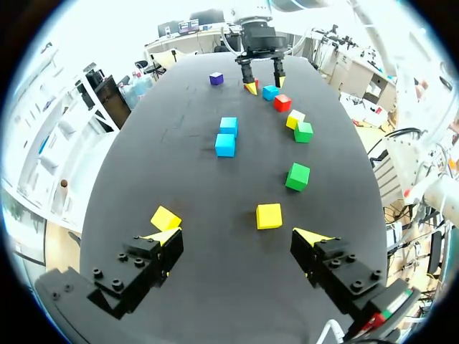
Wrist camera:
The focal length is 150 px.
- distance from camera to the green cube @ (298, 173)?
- 22.0 centimetres.
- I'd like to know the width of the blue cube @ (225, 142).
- 3.3 centimetres.
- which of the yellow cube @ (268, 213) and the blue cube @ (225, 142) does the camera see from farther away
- The blue cube.
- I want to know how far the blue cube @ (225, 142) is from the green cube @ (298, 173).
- 13.0 centimetres.
